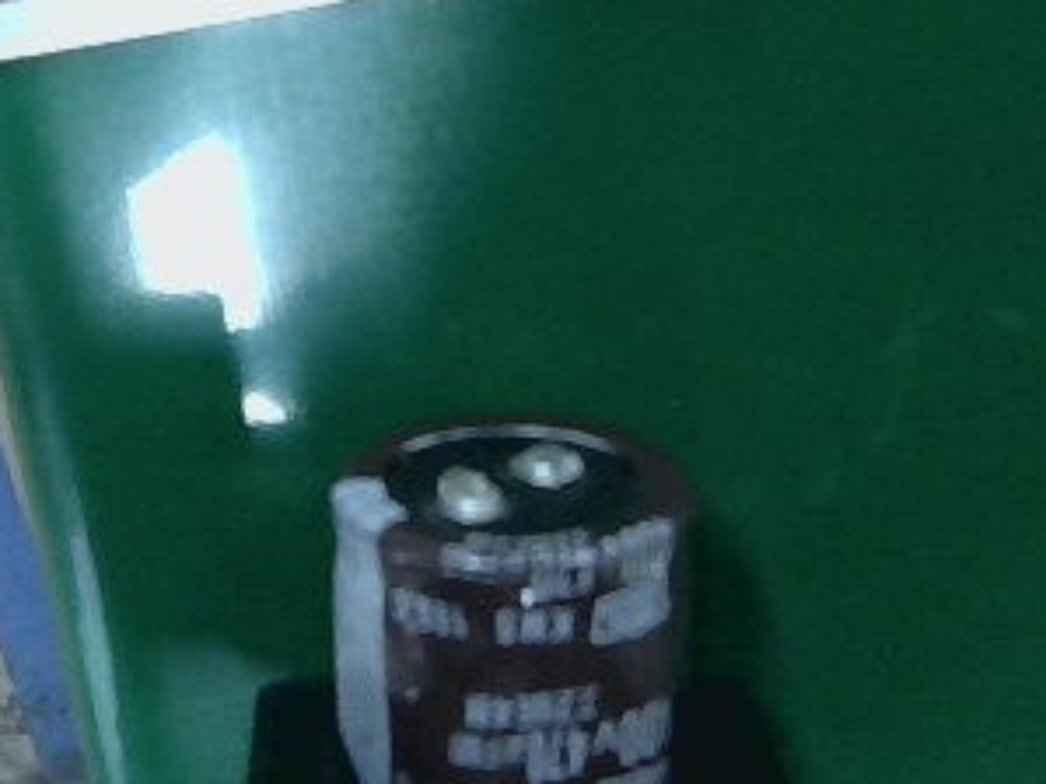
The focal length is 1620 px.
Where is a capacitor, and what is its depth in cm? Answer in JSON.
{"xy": [509, 554], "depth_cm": 12.7}
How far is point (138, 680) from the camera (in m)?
0.164
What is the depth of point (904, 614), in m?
0.161
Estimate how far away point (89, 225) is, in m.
0.154
